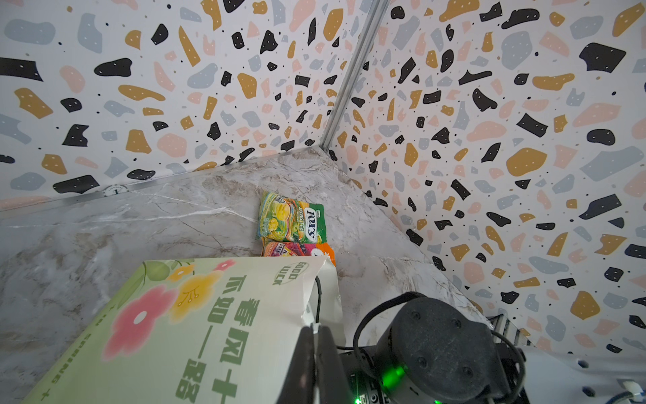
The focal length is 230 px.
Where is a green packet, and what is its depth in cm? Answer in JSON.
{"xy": [292, 221], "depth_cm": 50.6}
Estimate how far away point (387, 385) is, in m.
0.161
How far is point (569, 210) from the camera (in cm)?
47.7
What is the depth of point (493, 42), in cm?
48.0
